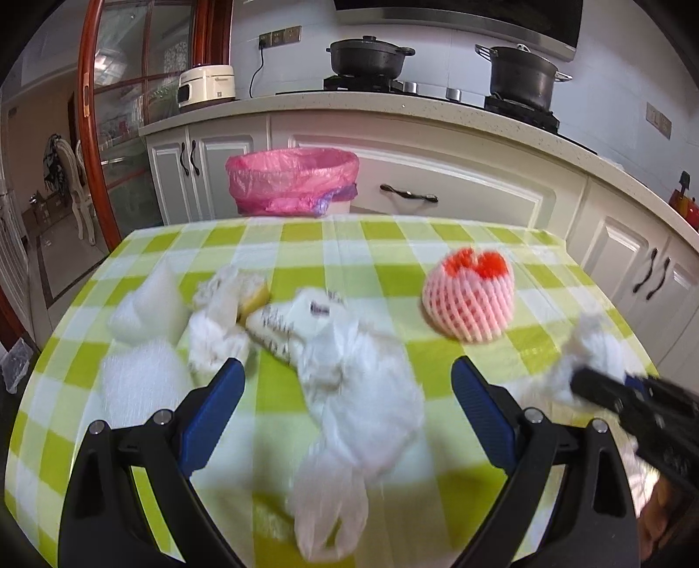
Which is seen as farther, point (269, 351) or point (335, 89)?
point (335, 89)

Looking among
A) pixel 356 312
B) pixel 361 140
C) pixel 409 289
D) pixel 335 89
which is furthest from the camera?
pixel 335 89

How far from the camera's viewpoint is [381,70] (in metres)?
0.575

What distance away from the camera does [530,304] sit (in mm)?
265

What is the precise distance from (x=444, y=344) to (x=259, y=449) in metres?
0.168

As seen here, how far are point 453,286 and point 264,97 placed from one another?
2.014ft

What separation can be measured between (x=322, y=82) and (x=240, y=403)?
1260mm

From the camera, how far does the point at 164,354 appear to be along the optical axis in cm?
13.7

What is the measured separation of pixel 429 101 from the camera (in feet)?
1.275

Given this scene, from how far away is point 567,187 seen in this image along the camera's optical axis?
0.370 meters

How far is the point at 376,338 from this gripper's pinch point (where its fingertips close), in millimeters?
28

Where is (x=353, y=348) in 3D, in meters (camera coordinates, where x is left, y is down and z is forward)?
(-0.003, 0.031, 0.137)

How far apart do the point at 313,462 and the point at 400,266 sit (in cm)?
23.7

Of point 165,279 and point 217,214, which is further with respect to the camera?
point 217,214

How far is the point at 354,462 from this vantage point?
0.357ft

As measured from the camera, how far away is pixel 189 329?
0.542 ft

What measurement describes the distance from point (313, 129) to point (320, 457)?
624mm

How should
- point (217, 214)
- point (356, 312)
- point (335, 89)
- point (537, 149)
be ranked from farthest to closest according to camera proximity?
1. point (217, 214)
2. point (335, 89)
3. point (537, 149)
4. point (356, 312)

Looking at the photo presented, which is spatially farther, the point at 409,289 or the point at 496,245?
the point at 496,245

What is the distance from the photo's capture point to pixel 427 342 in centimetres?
22.1

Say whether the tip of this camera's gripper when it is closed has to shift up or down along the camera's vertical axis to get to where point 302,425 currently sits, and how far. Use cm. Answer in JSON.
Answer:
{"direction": "down", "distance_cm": 5.7}

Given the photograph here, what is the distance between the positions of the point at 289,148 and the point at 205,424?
590 millimetres

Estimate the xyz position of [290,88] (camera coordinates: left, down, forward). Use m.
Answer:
(0.274, -0.947, 1.002)

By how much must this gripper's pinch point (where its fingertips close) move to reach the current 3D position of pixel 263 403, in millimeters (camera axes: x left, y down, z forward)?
(59, 47, 40)

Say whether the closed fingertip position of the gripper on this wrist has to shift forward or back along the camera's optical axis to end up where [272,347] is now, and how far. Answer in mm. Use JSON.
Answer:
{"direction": "forward", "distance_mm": 61}

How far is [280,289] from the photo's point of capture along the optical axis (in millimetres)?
267

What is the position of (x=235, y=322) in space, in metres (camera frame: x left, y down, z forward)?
(0.083, 0.026, 0.185)
